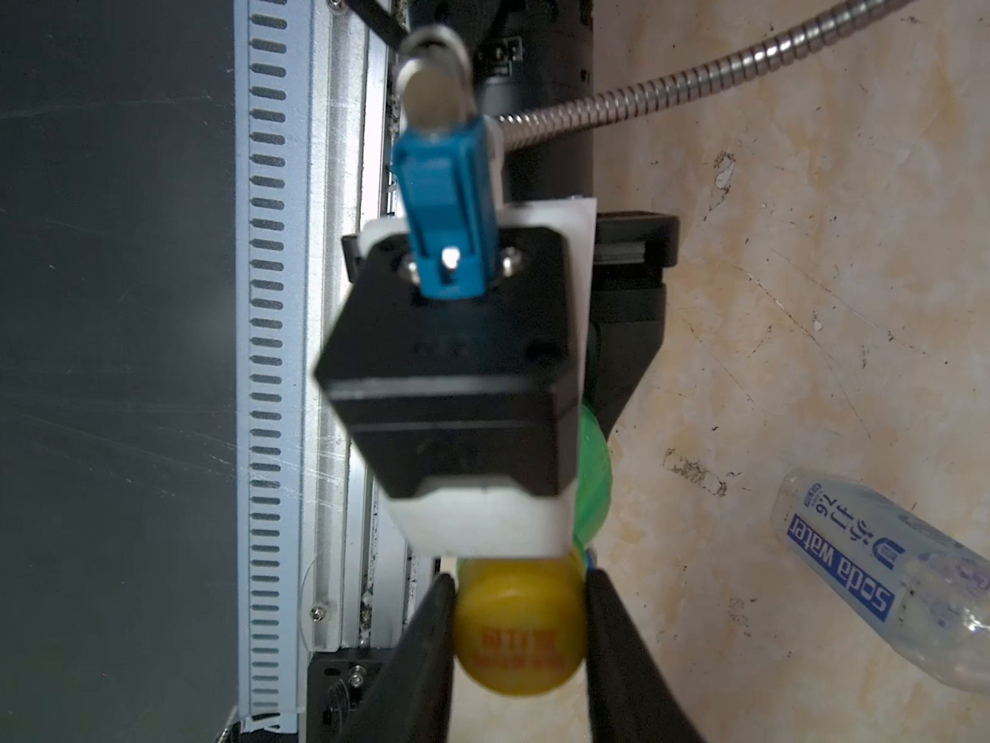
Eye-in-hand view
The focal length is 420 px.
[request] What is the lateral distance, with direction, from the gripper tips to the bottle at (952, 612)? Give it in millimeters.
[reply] It's 205 mm right.
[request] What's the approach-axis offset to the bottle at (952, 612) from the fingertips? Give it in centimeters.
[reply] Around 6.8 cm to go.
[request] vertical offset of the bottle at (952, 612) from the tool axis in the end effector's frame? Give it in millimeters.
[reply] Go 100 mm down.
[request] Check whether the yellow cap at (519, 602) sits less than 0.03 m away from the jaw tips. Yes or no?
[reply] Yes
